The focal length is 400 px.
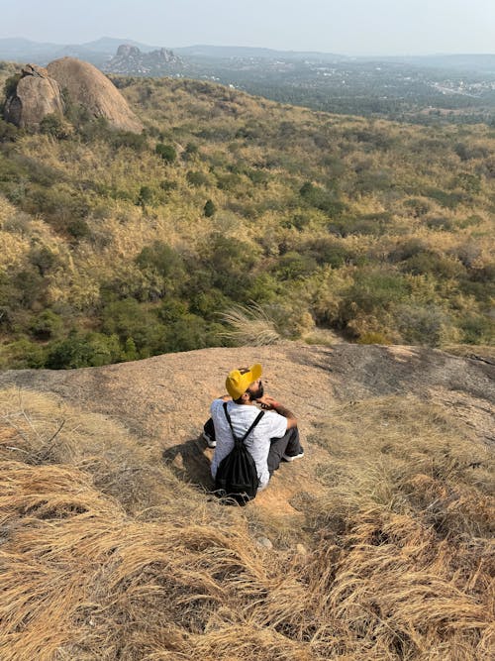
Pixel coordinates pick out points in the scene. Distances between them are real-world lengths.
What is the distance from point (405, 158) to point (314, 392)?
3019 centimetres

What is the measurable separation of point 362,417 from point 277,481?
1.61 metres

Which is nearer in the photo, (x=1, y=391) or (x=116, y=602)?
(x=116, y=602)

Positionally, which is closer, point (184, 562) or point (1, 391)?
point (184, 562)

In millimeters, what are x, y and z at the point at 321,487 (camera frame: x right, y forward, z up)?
(612, 3332, -1299)

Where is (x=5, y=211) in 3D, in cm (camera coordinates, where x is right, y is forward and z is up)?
(-771, 1278, 378)

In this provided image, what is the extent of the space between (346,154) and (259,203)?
15864mm

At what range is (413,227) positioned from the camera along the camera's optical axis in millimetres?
17016

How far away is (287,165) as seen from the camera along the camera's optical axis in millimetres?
25500

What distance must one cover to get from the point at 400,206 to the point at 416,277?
29.6 feet

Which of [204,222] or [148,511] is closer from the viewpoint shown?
[148,511]

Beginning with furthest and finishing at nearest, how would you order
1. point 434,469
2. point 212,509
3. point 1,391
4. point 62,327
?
point 62,327 > point 1,391 > point 434,469 > point 212,509

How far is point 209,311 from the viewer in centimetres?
1027

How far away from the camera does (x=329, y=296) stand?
11.3 m

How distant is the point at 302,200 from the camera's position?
19.2m

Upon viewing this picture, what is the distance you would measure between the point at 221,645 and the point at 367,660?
617 mm

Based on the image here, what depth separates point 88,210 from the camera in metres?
14.3

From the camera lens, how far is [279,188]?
813 inches

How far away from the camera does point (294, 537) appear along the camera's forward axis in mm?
2562

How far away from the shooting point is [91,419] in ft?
12.6

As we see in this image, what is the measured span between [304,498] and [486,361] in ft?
15.6

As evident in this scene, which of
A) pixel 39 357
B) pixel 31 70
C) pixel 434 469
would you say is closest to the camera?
pixel 434 469

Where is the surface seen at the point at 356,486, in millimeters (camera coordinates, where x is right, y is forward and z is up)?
(797, 2926, -1133)
